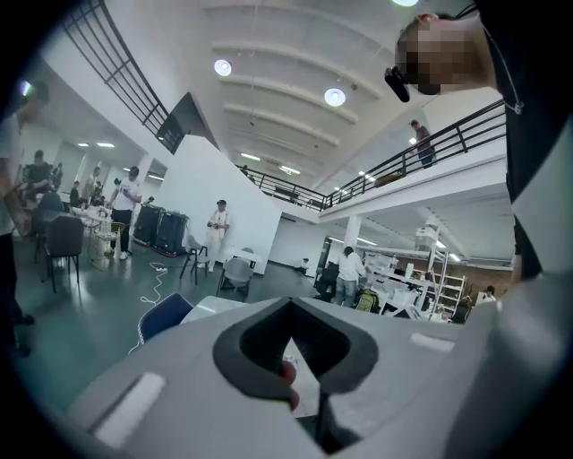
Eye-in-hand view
Operator: Is the spot at column 229, row 171 at a shallower depth than the spot at column 194, row 291? True or false?
Robot: false
Operator: Depth of the spot at column 202, row 260 from the viewer, in feet? No need to be exact.
Robot: approximately 7 ft
Operator: Along the viewing direction, how far away is the spot at column 363, row 207, in feet? No need to be exact.
Robot: approximately 9 ft
